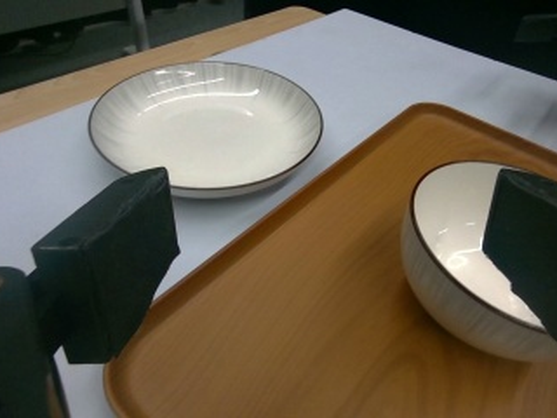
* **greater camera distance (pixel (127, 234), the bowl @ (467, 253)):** bowl @ (467, 253)
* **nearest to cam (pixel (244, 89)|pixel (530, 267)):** pixel (530, 267)
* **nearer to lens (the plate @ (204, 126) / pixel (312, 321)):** pixel (312, 321)
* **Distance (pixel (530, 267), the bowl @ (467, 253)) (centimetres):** 16.8
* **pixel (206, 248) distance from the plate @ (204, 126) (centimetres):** 13.6
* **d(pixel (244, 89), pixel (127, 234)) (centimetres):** 31.8
